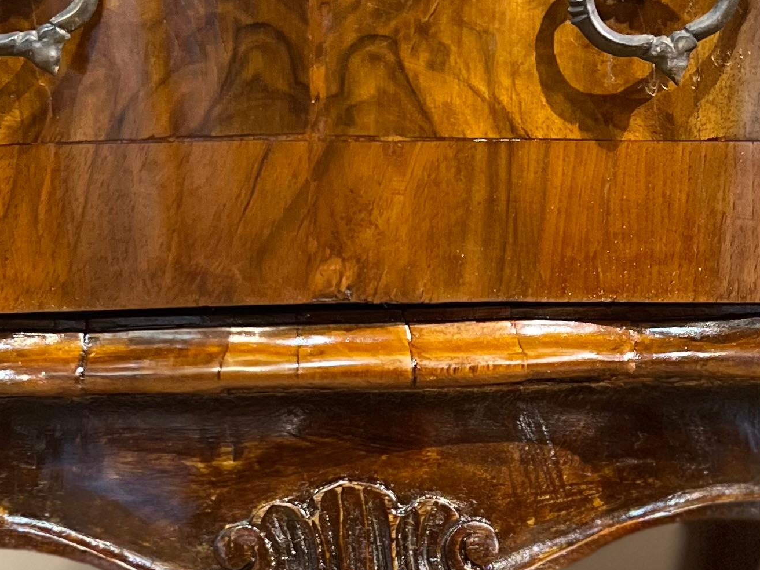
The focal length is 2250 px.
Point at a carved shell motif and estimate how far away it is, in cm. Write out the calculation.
Location: (358, 552)
Endpoints: (220, 556), (496, 550)
Size in pixels = √((496 − 220)² + (556 − 550)²) = 276 px
Physical size ≈ 7.6 cm
Depth = focal length × physical size ÷ size in pixels = 2250 × 7.6 ÷ 276 = 62.0 cm
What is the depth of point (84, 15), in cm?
57.8
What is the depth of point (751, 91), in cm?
59.5
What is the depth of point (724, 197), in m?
0.601
